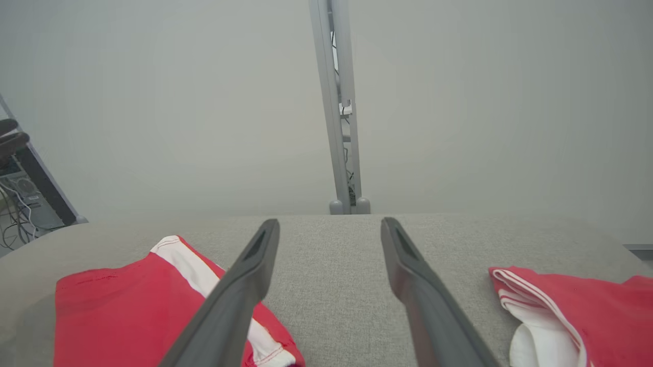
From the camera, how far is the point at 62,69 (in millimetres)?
622

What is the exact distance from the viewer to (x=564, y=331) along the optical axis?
17.0 centimetres

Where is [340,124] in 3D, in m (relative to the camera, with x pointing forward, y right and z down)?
(0.609, 0.038, -0.142)

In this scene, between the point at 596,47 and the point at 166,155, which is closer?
the point at 596,47

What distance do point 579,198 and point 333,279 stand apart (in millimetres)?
638

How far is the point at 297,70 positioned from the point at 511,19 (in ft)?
1.39

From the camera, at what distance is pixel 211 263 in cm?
30.8

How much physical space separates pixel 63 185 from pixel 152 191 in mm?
336

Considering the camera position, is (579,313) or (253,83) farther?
(253,83)

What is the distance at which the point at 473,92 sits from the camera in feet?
1.68

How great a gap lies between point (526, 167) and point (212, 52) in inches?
29.82

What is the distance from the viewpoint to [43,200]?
1.08 metres

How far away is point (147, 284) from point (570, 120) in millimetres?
768

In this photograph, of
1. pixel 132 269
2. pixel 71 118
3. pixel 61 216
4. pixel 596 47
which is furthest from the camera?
pixel 61 216

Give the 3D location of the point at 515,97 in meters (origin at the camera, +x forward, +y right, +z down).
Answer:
(0.497, 0.388, -0.174)

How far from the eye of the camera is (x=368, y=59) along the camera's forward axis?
21.02 inches

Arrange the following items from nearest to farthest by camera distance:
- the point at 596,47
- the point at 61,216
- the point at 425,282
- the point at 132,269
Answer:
the point at 425,282
the point at 132,269
the point at 596,47
the point at 61,216

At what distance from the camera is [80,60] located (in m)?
0.61

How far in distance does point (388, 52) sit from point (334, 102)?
154 millimetres

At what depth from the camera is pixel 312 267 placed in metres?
0.30

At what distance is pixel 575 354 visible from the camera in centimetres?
15.6

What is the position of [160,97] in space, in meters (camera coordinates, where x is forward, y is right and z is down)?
(0.631, -0.416, -0.218)

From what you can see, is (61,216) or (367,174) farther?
(61,216)
